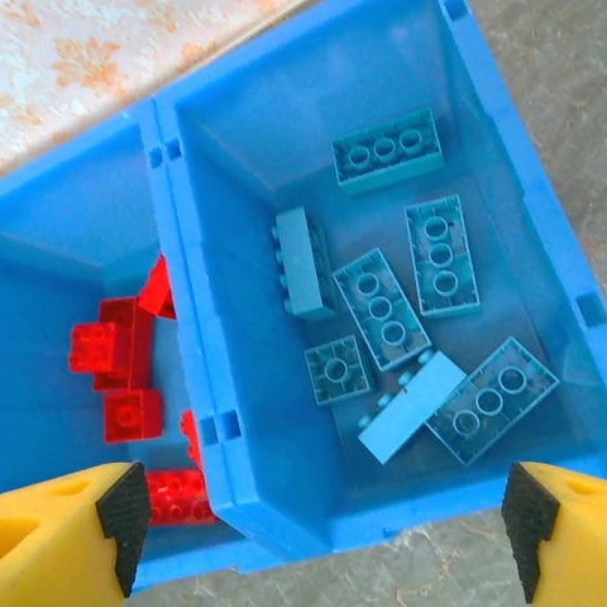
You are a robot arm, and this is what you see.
Q1. To grasp the chunky light blue brick at (511, 382), what opening width is needed?
A1. Somewhere near 1.2 inches.

Q2. To grasp the red lego at (134, 414), what opening width is needed?
A2. Somewhere near 1.5 inches.

Q3. what length is the chunky light blue brick at (511, 382)
A3. Maybe 2.4 inches.

Q4. Please tell me the depth of the red lego at (134, 414) as seen from the camera.
A4. Approximately 12.7 inches.

